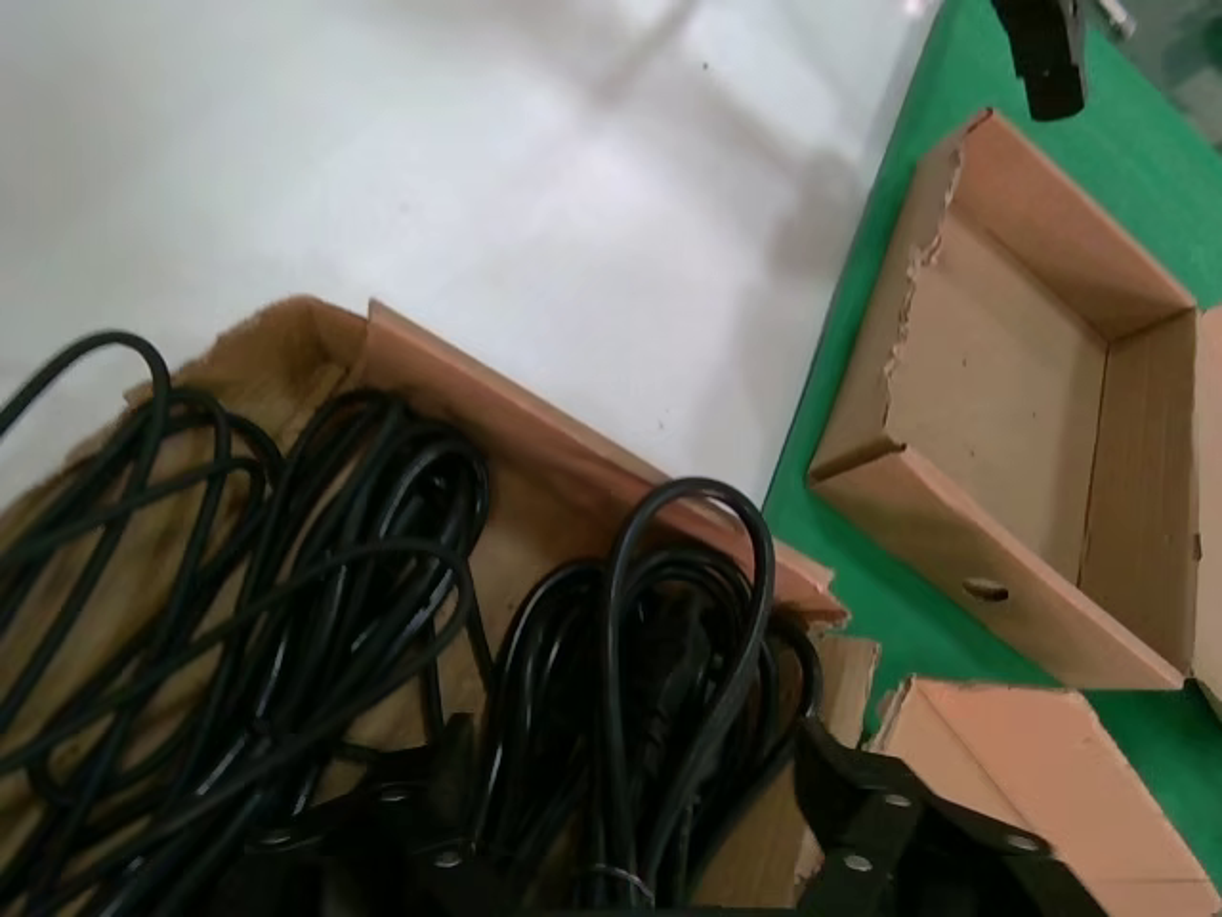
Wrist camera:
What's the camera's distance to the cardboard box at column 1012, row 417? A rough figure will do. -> About 40cm.
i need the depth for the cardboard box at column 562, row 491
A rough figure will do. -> About 26cm.
